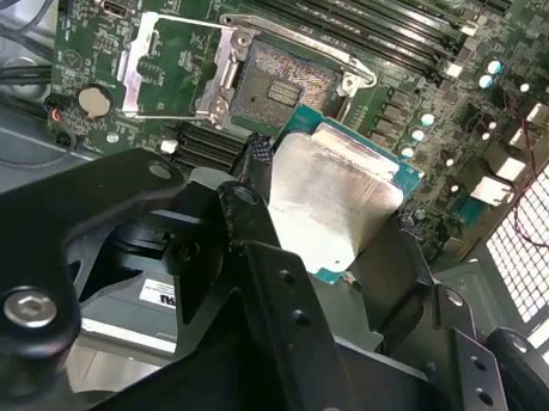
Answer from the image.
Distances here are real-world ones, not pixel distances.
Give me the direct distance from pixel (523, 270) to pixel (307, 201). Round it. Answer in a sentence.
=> The vector from pixel (523, 270) to pixel (307, 201) has a length of 8 inches.
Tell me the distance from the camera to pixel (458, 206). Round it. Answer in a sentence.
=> In this image, the depth of pixel (458, 206) is roughly 14 inches.
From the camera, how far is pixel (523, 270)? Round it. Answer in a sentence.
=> Pixel (523, 270) sits 11 inches from the camera.
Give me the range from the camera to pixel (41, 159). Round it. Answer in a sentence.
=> Relative to the camera, pixel (41, 159) sits at a depth of 13 inches.
